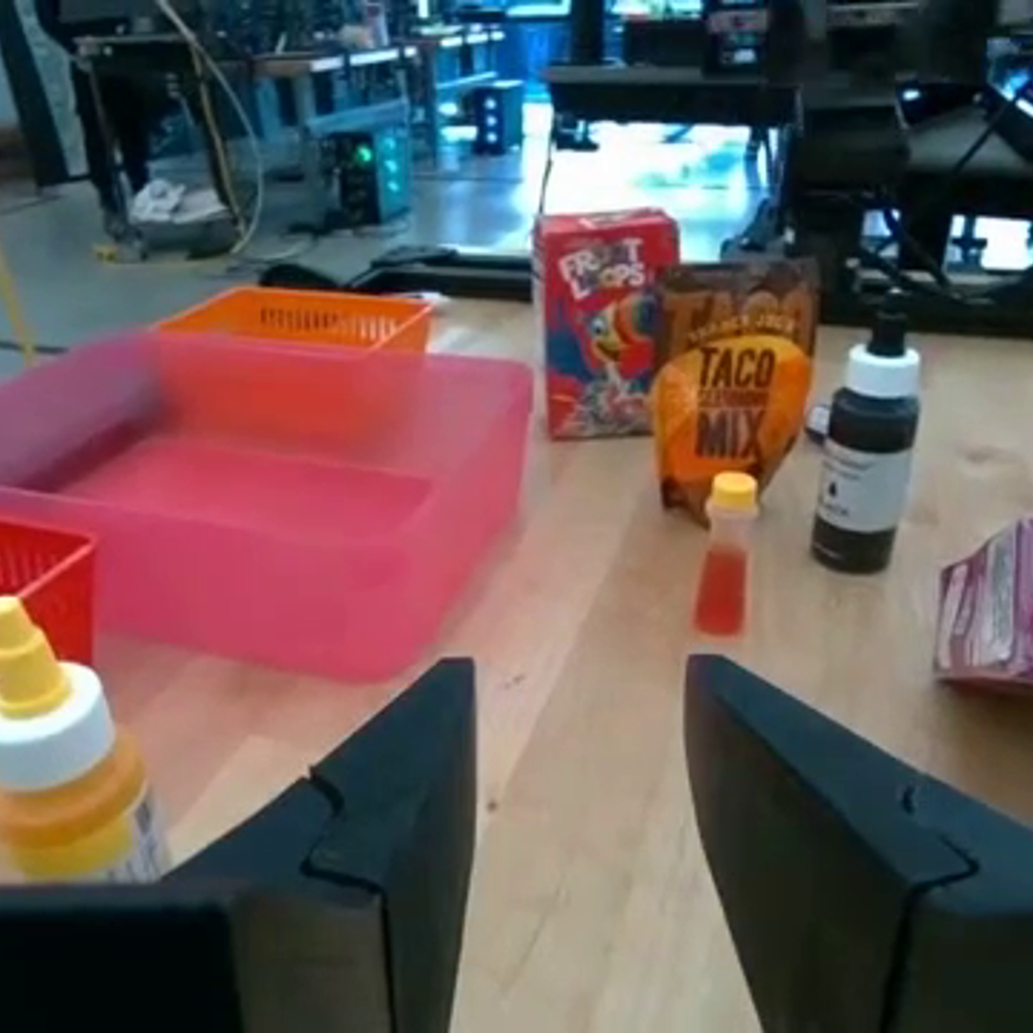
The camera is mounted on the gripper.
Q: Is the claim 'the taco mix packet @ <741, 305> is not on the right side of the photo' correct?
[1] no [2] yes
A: [1]
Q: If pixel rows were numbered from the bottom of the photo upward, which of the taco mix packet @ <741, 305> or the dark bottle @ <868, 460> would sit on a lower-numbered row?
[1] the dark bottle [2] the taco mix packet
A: [1]
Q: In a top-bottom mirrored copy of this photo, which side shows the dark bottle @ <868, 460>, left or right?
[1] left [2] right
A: [2]
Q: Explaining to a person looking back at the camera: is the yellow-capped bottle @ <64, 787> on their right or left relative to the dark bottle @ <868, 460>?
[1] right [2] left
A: [1]
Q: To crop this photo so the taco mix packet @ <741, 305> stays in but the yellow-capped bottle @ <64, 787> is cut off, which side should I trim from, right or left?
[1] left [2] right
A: [1]
